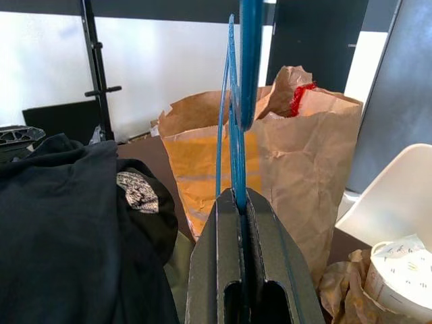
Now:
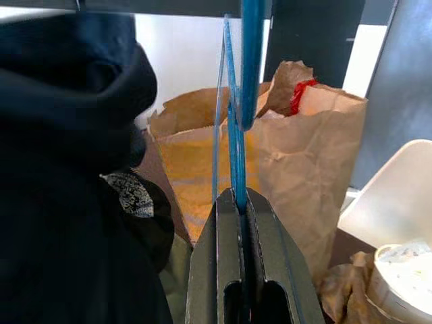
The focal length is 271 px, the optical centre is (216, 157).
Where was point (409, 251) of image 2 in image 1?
[404, 248]
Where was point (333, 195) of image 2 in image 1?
[331, 192]
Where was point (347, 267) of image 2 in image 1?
[346, 264]
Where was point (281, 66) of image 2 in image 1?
[281, 71]
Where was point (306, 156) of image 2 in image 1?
[305, 155]
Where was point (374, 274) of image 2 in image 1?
[370, 269]
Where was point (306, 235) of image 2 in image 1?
[304, 230]
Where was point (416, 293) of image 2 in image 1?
[410, 286]
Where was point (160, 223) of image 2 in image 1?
[164, 218]
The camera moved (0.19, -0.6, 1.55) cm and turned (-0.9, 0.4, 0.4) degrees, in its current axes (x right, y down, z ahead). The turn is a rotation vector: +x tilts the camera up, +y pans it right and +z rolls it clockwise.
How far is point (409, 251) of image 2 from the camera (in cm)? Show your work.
In image 1: (404, 248)
Lens distortion: small
With the camera's turn undone = (404, 248) rotated by (0.9, -0.4, -0.4) degrees = (401, 242)
Disparity in y = 242 - 251 = -9 px, too small to triangulate
Estimated depth: about 29.0 cm
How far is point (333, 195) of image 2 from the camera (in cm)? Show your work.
In image 1: (331, 192)
Lens distortion: small
With the camera's turn undone = (331, 192) rotated by (0.9, -0.4, -0.4) degrees = (329, 187)
Disparity in y = 187 - 195 = -8 px, too small to triangulate
Estimated depth: about 25.9 cm
